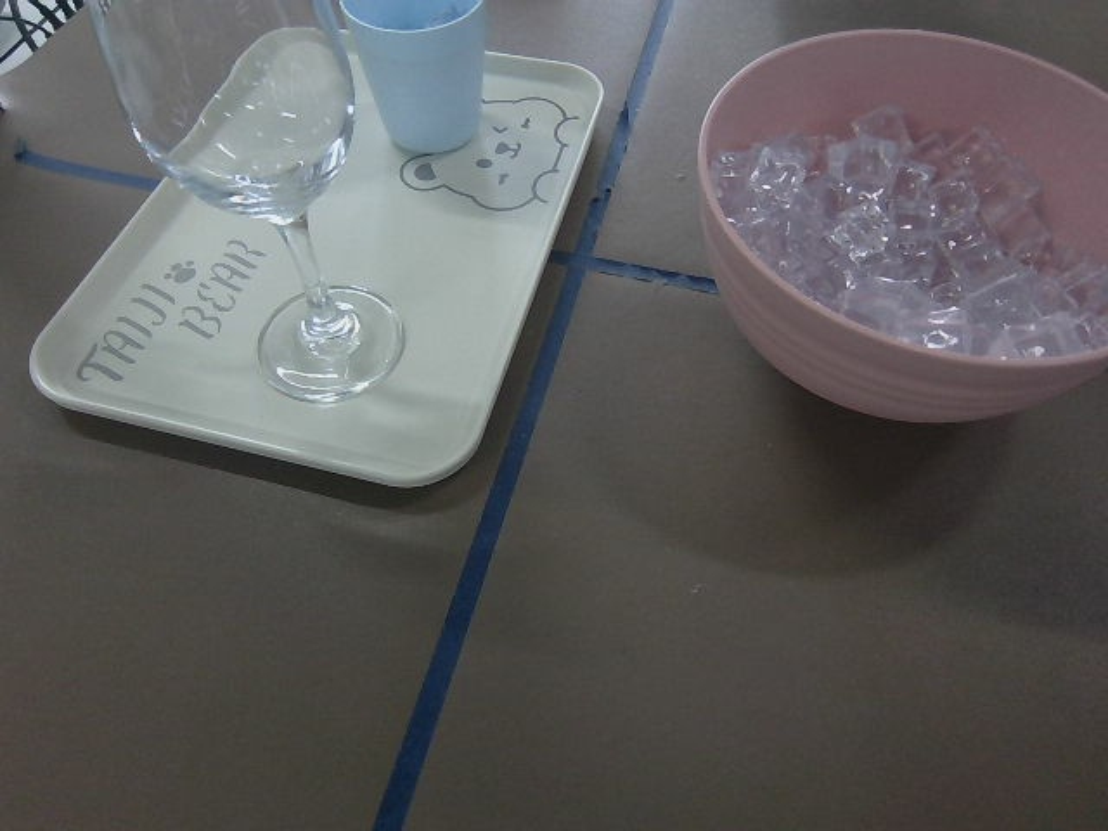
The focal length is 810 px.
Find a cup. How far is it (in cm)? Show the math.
Pixel: (421, 47)
Edge pixels: (367, 77), (482, 77)
Apparent span = 482 - 367 = 115 px
Physical span ~ 6.2 cm
Distance = focal length * physical span / apparent span = 810 * 6.2 / 115 = 43.7 cm
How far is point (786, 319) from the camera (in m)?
0.304
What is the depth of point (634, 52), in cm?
53.5
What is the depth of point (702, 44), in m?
0.540
